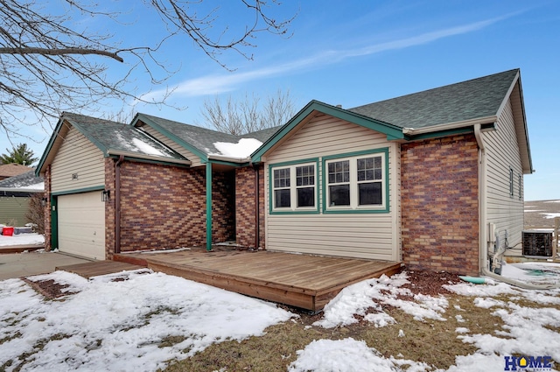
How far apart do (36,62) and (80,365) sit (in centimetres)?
377

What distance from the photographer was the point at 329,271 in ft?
19.4

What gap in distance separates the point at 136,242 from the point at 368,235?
6606 millimetres

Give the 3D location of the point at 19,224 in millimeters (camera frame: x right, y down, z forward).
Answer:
(-18658, 2759, 22672)

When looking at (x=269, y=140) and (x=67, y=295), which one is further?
(x=269, y=140)

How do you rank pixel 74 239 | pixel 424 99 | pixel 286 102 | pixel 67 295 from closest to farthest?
pixel 67 295 < pixel 424 99 < pixel 74 239 < pixel 286 102

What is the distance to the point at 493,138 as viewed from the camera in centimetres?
727

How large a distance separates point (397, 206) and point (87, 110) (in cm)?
605

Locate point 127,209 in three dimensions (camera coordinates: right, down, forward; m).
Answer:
(-4.43, 0.69, 9.18)

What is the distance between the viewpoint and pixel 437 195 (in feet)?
21.4

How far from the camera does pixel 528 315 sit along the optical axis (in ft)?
13.8

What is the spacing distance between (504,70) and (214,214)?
985 cm

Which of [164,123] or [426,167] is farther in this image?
[164,123]

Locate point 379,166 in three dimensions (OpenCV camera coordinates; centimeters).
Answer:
(225, -44, 716)

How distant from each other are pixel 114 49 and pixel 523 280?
816 cm

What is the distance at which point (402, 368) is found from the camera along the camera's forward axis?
2.99m

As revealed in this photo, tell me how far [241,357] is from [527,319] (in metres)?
3.71

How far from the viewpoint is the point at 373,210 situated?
7.21m

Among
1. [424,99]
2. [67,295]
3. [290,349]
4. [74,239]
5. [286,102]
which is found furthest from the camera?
[286,102]

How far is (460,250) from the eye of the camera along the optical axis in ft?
20.5

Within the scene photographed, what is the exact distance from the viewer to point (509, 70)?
8.33 m

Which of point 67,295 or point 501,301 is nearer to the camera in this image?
point 501,301

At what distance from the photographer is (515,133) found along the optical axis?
10500mm
